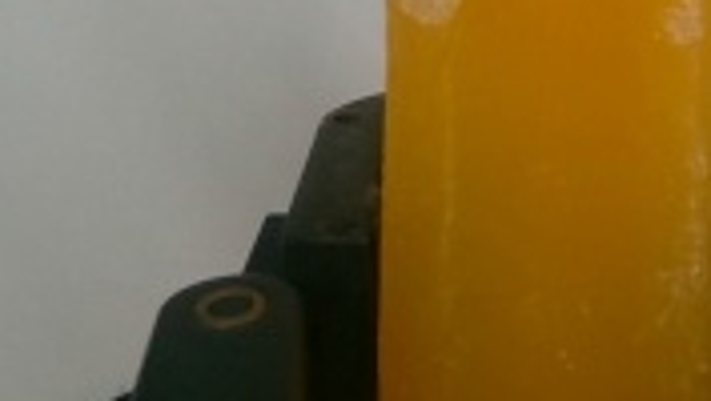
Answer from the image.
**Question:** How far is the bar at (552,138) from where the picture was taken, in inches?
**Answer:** 2.8 inches.

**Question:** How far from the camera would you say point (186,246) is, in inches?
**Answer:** 8.6 inches.

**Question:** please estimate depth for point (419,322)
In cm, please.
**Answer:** 7.4 centimeters.

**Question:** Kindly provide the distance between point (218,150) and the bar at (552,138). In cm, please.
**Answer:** 16.0 centimeters.

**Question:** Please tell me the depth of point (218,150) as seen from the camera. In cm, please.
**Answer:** 22.3 centimeters.

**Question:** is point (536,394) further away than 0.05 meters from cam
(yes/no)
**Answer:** Yes.

